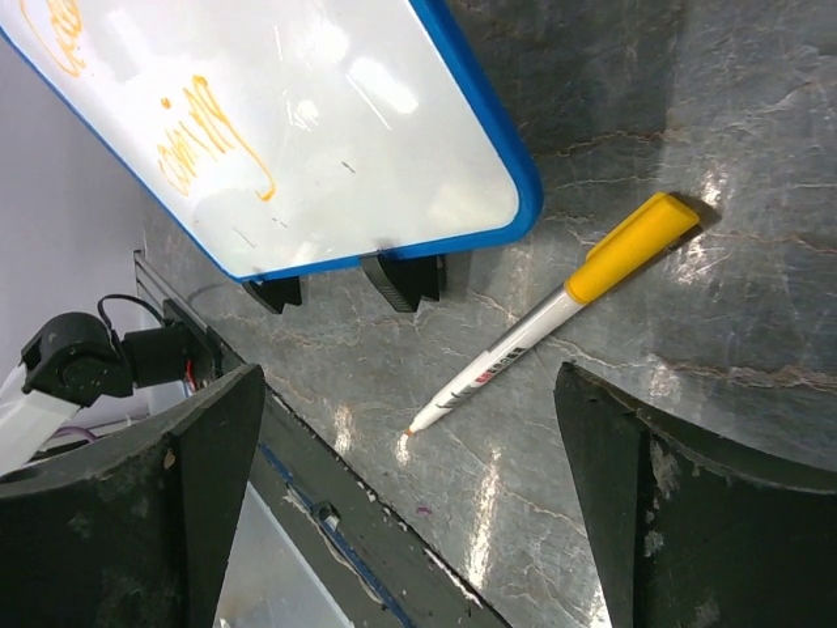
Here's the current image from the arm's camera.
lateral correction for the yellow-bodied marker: Right.
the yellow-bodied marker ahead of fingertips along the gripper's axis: 1.1 inches.
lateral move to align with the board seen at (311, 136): Left: 1.4 inches.
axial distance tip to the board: 3.5 inches.
